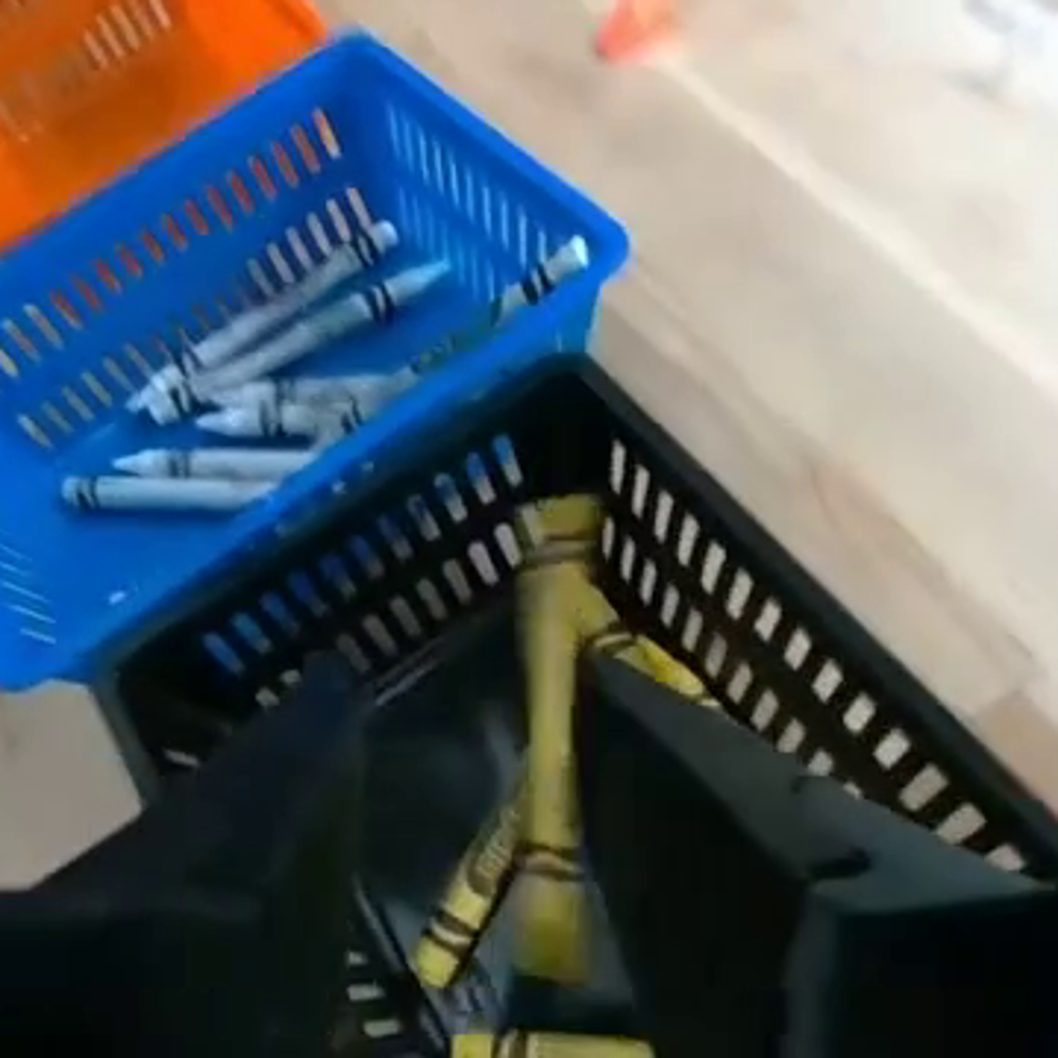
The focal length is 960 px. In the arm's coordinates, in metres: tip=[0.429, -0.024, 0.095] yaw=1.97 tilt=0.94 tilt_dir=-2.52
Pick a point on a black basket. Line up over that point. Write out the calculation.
Black basket: pixel (759, 677)
Going straight down, the gripper lands at: (587, 871)
Error right in the picture: about 0.037 m
Error up in the picture: about 0.027 m
Picture right, in the arm's axes = (cos(yaw), sin(yaw)) = (cos(1.97), sin(1.97)) = (-0.389, 0.921)
Picture up, in the arm's axes = (-sin(yaw), cos(yaw)) = (-0.921, -0.389)
Move = error right * picture right + error up * picture up = 0.037 * (-0.389, 0.921) + 0.027 * (-0.921, -0.389) = (-0.039, 0.024) m
New position = tip + move = (0.429, -0.024) + (-0.039, 0.024) = (0.390, 0.000) m
Distance to move = sqrt((-0.039)^2 + 0.024^2) = 0.046 m
Lined up already (within 0.02 m)? 0.046 >= 0.02, so no
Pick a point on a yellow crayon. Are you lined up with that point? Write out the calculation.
Yellow crayon: pixel (551, 636)
Going straight down, the gripper lands at: (587, 871)
Error right in the picture: about -0.002 m
Error up in the picture: about 0.045 m
Picture right, in the arm's axes = (cos(yaw), sin(yaw)) = (cos(1.97), sin(1.97)) = (-0.389, 0.921)
Picture up, in the arm's axes = (-sin(yaw), cos(yaw)) = (-0.921, -0.389)
Move = error right * picture right + error up * picture up = -0.002 * (-0.389, 0.921) + 0.045 * (-0.921, -0.389) = (-0.041, -0.019) m
New position = tip + move = (0.429, -0.024) + (-0.041, -0.019) = (0.388, -0.043) m
Distance to move = sqrt((-0.041)^2 + (-0.019)^2) = 0.045 m
Lined up (within 0.02 m)? 0.045 >= 0.02, so no
